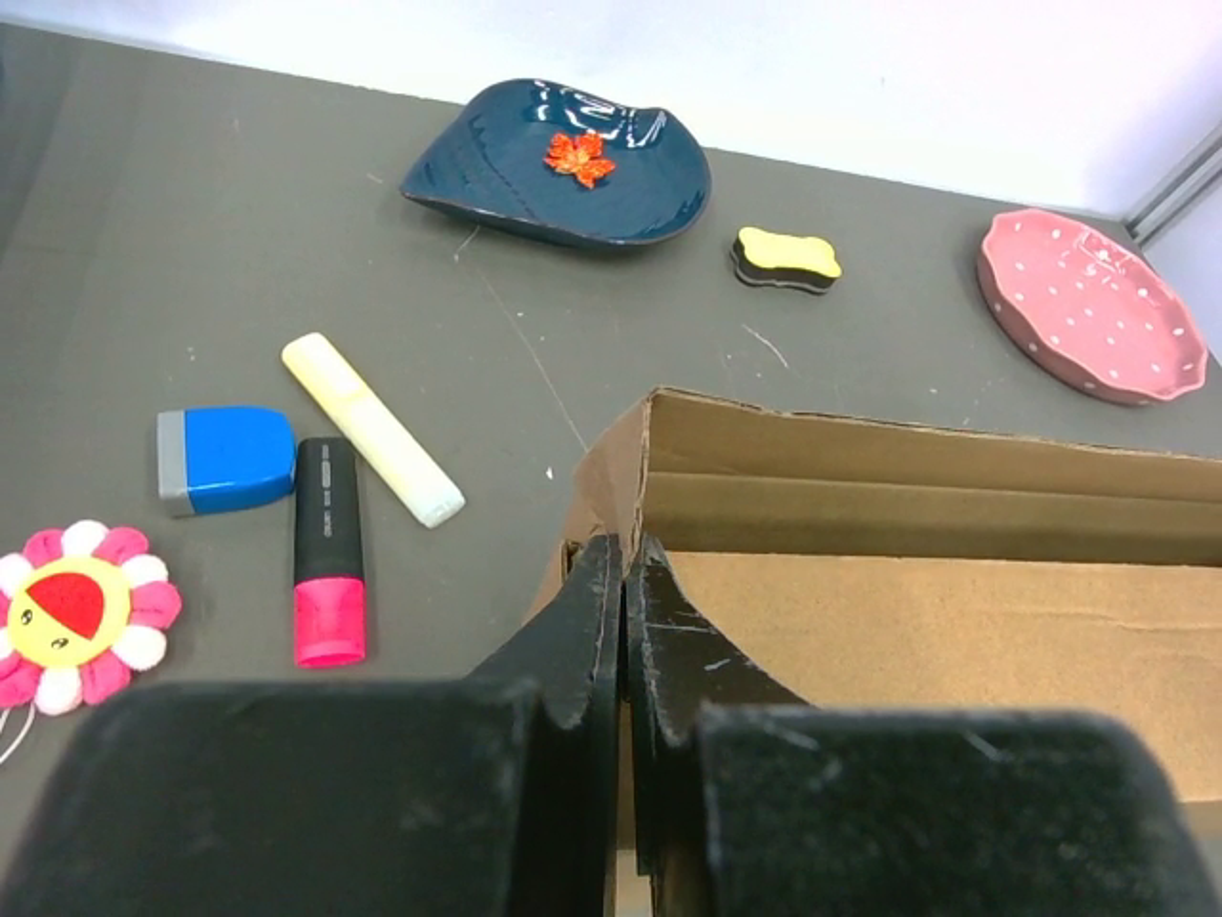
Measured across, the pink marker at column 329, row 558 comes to 2.7 cm.
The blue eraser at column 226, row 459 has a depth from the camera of 31.4 cm.
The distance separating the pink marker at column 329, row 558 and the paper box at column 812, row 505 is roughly 21.4 cm.
